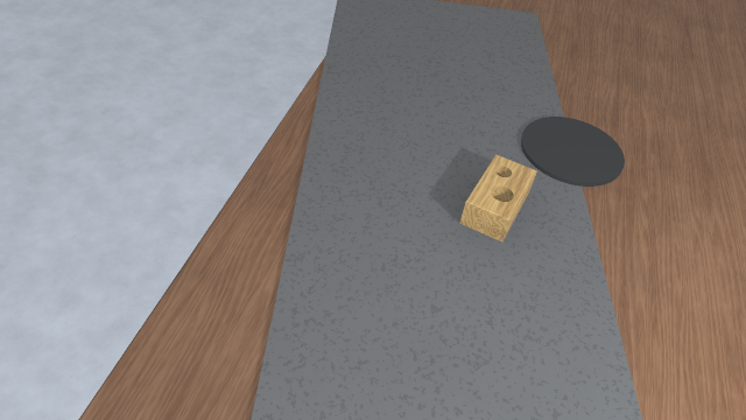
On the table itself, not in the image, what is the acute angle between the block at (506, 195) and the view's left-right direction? 62°.
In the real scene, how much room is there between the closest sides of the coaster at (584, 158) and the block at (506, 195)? 0.031m.
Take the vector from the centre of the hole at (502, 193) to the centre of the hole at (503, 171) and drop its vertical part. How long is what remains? 0.027m.
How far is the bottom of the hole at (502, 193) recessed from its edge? 0.014m.
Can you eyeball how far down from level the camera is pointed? 45°.
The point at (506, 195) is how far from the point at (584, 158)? 0.112m.
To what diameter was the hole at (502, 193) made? 0.018m.
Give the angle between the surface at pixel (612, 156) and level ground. 0°.
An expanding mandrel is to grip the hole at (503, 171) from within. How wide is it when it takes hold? 0.014m.
